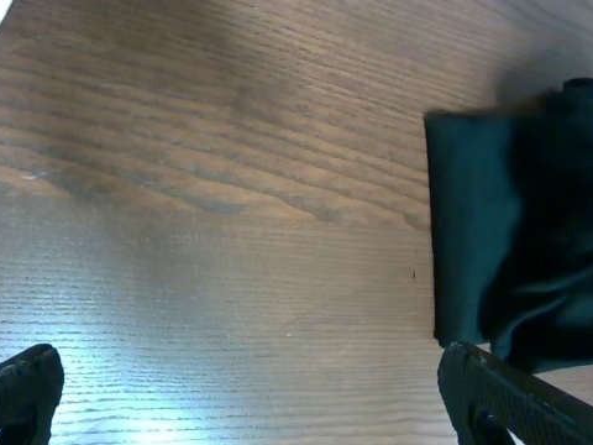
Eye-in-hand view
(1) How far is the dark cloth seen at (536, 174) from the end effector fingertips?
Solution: about 35 centimeters
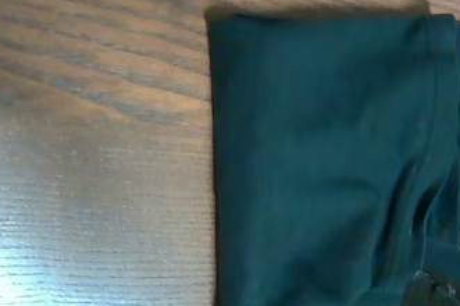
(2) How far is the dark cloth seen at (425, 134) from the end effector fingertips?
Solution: about 27 centimeters
